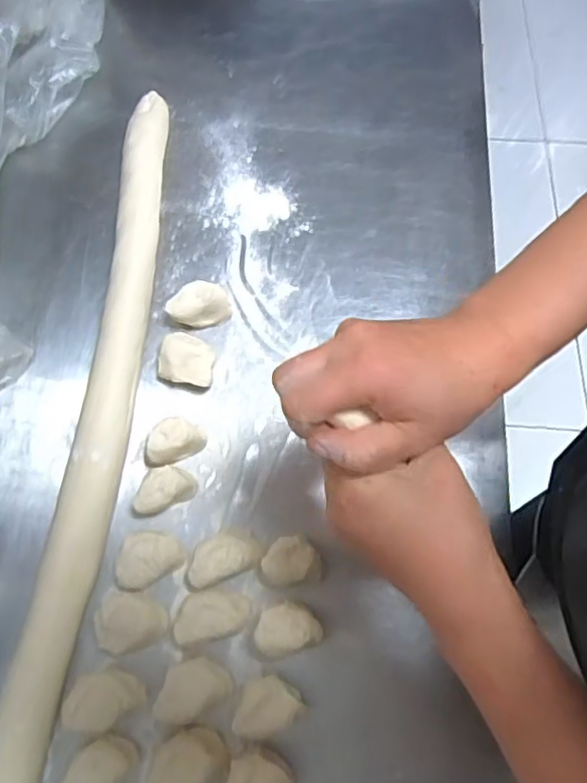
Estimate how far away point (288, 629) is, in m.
0.458
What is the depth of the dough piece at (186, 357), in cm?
57.0
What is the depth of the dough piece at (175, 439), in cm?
53.3
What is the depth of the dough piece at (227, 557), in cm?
49.7
